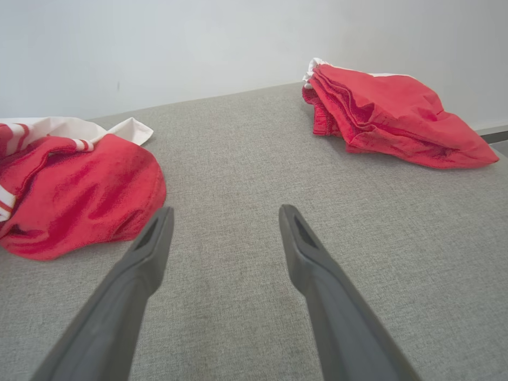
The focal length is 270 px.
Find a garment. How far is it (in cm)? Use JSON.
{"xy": [51, 192], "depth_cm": 18.4}
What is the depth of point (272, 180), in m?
0.239
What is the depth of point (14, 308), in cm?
17.5
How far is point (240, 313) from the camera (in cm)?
16.1
